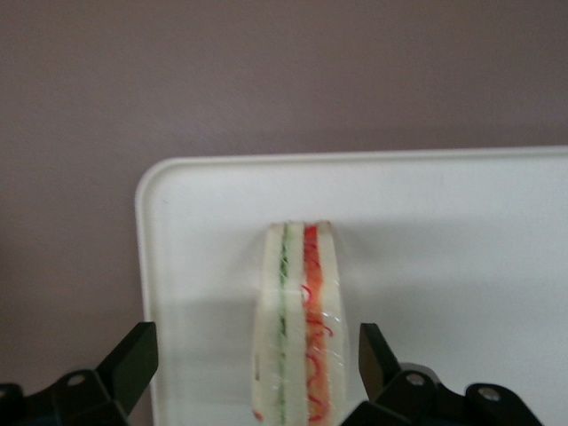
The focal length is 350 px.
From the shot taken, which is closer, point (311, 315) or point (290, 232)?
point (311, 315)

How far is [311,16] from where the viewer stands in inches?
9.92

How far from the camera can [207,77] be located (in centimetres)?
25.7

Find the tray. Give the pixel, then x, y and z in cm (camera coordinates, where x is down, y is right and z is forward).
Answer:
(443, 231), at (1.1, 12.3, 26.8)

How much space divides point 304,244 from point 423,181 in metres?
0.116

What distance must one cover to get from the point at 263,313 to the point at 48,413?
0.103m

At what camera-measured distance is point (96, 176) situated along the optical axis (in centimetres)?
26.4

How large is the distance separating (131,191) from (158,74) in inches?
3.57

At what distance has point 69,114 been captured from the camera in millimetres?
259

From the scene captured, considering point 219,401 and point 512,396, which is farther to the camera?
point 219,401

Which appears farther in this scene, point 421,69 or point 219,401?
point 219,401

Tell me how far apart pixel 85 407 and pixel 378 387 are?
0.089m

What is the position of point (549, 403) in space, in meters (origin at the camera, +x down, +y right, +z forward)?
(0.154, 0.218, 0.284)

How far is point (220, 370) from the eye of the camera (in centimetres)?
27.8

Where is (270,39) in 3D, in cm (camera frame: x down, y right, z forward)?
(-13.2, -1.2, 25.4)

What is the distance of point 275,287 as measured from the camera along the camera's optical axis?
0.187 metres

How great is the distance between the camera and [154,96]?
0.846 ft

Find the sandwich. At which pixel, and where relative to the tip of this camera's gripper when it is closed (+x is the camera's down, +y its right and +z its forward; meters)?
[296,319], offset (0.000, 0.018, 0.014)

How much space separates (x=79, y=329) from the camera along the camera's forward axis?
0.277 m
